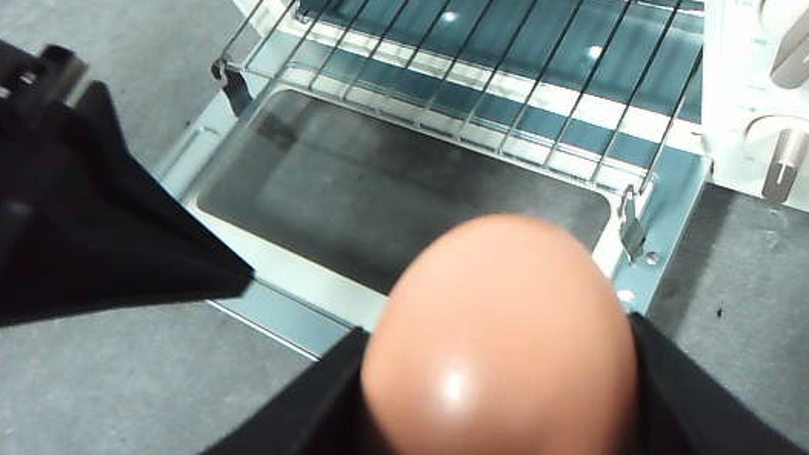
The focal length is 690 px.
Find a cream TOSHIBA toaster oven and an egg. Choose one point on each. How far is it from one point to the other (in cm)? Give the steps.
Cream TOSHIBA toaster oven: pixel (565, 17), depth ~ 42.0 cm
Egg: pixel (500, 362), depth ~ 8.9 cm
Difference across the image ~ 12.7 cm
Depth difference = 42.0 - 8.9 = 33.1 cm
Distance = sqrt(difference across the image**2 + depth difference**2) = sqrt(12.7**2 + 33.1**2) = 35.5 cm
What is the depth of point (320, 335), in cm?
37.4
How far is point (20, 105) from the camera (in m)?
0.210
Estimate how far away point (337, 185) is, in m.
0.423
